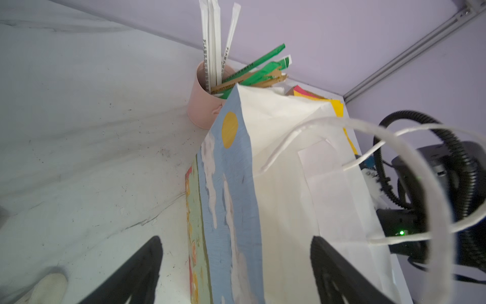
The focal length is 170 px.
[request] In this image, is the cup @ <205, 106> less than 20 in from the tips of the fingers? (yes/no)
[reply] yes
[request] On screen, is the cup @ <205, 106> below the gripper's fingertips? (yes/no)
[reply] no
